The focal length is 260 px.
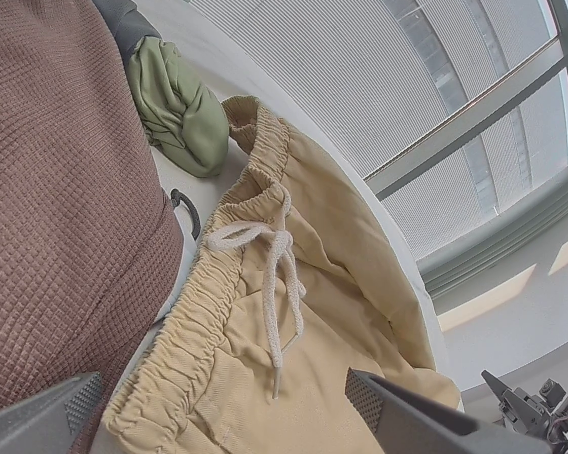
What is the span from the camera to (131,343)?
79 mm

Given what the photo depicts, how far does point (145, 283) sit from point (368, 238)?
178 mm

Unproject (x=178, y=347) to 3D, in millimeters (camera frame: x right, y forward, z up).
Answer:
(-41, 93, -49)

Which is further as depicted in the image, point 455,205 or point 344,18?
point 455,205

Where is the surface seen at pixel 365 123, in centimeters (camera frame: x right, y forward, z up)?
(43.5, 134.2, 53.2)

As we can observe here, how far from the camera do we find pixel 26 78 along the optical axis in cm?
6.2

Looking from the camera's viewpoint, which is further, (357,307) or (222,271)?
(357,307)

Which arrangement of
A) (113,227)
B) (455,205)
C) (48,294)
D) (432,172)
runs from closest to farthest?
(48,294) < (113,227) < (432,172) < (455,205)

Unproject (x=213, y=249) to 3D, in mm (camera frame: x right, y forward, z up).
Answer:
(-39, 142, -12)

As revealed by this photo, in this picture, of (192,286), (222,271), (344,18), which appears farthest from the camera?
(344,18)

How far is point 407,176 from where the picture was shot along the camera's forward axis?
141.8 centimetres

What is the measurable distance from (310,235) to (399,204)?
151.0 centimetres

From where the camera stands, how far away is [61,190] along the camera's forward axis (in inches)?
2.71

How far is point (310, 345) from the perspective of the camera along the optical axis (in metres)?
0.198

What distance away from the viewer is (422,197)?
1536 mm

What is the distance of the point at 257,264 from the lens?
16.2cm

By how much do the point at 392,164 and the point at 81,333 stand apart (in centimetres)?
163.8

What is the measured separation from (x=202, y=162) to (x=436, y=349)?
0.846 meters

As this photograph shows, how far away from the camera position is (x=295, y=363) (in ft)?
0.565

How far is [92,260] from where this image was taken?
0.073 metres

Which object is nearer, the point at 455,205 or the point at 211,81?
the point at 211,81

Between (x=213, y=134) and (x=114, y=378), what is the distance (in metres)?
0.180

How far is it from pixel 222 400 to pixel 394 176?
1.539 metres
